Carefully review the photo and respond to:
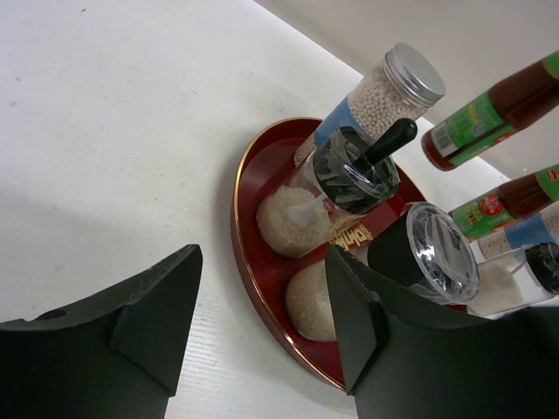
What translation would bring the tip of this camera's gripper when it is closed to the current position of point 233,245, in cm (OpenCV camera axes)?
(-2.7, 0.9, 12.4)

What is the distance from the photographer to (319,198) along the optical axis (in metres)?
0.243

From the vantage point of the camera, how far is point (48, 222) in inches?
8.53

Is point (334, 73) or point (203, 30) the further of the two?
point (334, 73)

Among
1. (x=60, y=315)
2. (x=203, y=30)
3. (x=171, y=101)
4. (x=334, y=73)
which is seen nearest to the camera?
(x=60, y=315)

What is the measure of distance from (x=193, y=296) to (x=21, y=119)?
0.664 ft

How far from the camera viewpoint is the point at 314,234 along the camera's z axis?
0.890 ft

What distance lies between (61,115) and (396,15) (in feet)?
1.691

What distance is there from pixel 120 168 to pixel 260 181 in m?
0.127

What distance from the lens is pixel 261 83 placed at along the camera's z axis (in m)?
0.414

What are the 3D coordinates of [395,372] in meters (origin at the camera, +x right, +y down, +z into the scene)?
(0.023, 0.030, 0.064)

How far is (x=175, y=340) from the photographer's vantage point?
116mm

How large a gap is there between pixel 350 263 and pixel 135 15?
1.205ft

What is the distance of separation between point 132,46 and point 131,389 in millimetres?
336

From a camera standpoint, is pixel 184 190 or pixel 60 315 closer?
pixel 60 315

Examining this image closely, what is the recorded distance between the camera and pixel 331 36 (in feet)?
1.909

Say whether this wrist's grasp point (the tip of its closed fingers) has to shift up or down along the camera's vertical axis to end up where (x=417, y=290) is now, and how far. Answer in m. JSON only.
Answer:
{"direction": "down", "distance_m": 0.026}

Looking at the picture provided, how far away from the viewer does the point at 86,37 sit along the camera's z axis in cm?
30.3

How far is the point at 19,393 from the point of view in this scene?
0.172 feet

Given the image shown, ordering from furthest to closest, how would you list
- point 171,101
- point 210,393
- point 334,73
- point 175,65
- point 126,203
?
point 334,73 → point 175,65 → point 171,101 → point 126,203 → point 210,393

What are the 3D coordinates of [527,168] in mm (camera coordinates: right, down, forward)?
(583, -106, 772)

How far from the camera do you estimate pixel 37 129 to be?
24.1cm

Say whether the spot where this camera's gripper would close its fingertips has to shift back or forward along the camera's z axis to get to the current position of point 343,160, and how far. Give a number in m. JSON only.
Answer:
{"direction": "forward", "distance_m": 0.075}

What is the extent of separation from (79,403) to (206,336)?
178mm

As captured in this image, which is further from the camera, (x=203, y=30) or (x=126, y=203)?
(x=203, y=30)

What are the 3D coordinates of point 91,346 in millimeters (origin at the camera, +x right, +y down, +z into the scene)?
(-35, 26, 65)

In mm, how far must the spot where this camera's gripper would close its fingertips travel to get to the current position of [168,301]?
51
